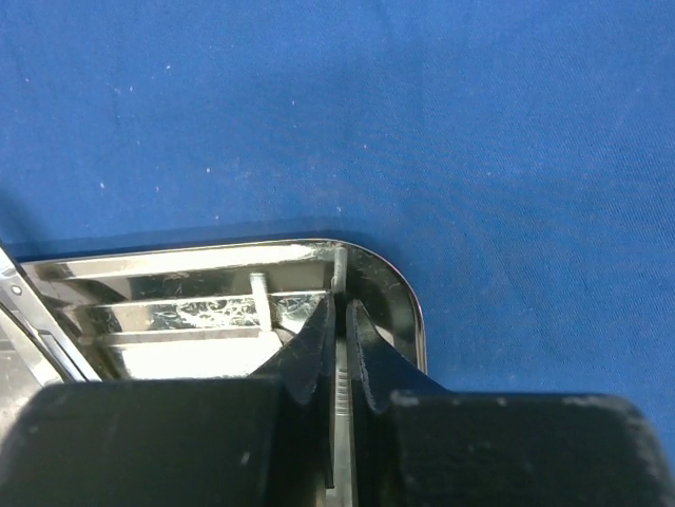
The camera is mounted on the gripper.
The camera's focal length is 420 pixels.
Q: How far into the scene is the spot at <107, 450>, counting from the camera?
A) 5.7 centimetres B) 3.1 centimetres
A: B)
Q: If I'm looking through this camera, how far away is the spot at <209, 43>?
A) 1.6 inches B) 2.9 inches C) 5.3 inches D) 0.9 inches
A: C)
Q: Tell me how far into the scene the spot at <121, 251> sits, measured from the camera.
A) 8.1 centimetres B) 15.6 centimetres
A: B)
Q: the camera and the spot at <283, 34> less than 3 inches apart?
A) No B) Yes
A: A)
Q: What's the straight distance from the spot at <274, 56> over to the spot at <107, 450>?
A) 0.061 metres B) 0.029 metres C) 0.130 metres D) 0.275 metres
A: C)
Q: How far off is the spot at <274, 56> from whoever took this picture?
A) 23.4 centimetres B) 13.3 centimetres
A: B)
